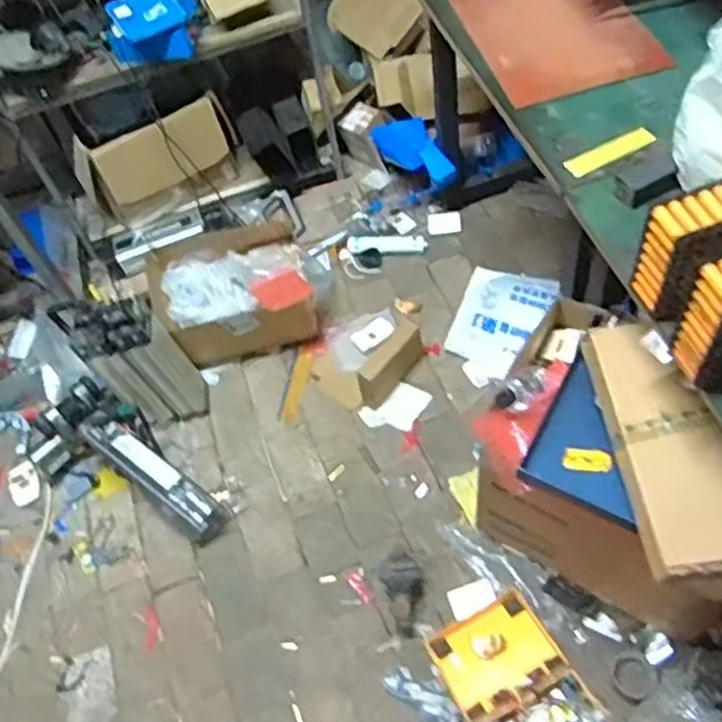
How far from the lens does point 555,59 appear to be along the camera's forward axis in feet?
4.285

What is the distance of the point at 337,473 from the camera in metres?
1.709

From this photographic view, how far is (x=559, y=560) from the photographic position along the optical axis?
1.476 m

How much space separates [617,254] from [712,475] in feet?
1.103

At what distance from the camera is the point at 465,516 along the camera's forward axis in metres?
1.608

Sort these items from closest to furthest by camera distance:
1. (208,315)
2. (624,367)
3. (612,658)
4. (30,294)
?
(624,367)
(612,658)
(208,315)
(30,294)

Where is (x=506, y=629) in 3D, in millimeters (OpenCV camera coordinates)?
(255, 473, 1277)

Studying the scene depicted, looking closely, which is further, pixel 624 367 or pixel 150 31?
pixel 150 31

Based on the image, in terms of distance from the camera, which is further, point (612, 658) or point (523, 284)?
point (523, 284)

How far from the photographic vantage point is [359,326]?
1915 mm

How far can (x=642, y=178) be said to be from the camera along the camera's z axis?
1.177 m

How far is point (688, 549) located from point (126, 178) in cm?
160.6

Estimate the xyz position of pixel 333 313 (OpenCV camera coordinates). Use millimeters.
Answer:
(-75, -128, 1972)

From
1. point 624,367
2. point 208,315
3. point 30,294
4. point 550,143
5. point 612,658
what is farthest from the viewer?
point 30,294

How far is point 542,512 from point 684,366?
0.599m

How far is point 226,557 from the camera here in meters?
1.645

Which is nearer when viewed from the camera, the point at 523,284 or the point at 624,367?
the point at 624,367

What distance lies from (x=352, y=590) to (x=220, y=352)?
678mm

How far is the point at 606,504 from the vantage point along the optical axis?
1.071 metres

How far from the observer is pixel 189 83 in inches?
85.74

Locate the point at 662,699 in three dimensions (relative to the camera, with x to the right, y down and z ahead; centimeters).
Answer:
(54.4, 61.2, 131.3)

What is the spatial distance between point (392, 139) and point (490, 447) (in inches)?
46.96

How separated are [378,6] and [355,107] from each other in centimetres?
33.4
